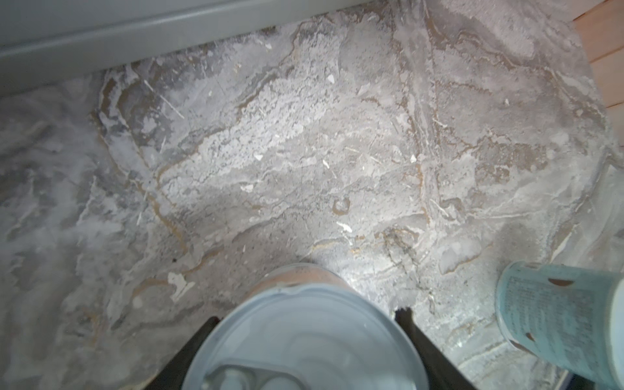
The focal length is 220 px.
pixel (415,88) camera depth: 182 mm
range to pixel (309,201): 143 mm
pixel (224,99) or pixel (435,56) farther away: Pixel (435,56)
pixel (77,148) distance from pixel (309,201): 122 mm
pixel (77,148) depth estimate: 106 mm
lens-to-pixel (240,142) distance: 132 mm
